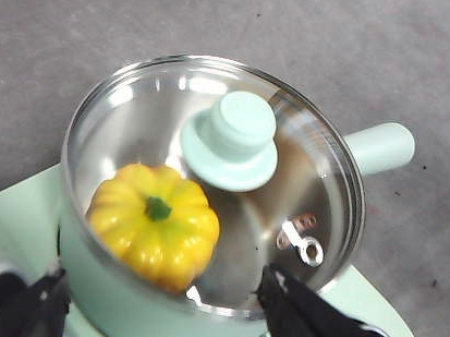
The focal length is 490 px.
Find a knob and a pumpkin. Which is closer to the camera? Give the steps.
Knob: at (231, 140), depth ≈ 22.4 cm
Pumpkin: at (155, 226), depth ≈ 27.6 cm
Depths: 22.4 < 27.6
Answer: knob
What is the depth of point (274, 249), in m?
0.291
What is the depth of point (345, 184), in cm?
27.1
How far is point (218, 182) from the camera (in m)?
0.230
